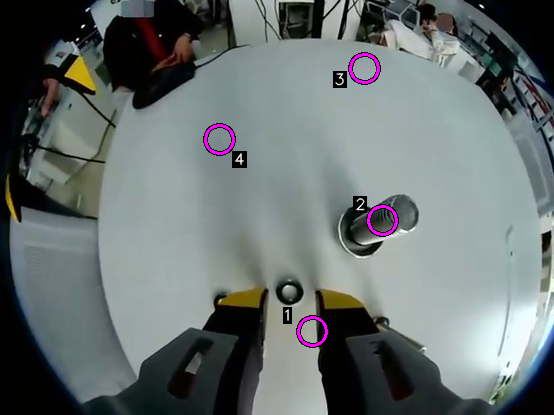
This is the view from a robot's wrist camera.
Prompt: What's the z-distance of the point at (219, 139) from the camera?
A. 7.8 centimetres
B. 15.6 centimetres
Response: B. 15.6 centimetres

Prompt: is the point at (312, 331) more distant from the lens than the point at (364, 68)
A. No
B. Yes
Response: A. No

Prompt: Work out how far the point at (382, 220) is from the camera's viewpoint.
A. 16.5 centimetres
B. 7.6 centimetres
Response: B. 7.6 centimetres

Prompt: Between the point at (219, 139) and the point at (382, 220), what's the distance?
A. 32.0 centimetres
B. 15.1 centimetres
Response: B. 15.1 centimetres

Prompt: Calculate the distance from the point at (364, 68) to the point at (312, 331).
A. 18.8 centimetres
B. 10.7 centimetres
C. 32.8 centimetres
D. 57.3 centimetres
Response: C. 32.8 centimetres

